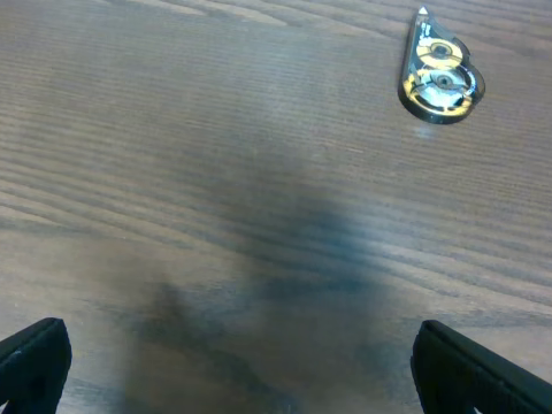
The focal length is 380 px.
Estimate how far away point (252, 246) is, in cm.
19.0
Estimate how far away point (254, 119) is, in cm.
22.8
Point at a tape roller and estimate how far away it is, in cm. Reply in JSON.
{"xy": [441, 82], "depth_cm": 22.5}
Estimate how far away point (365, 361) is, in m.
0.165
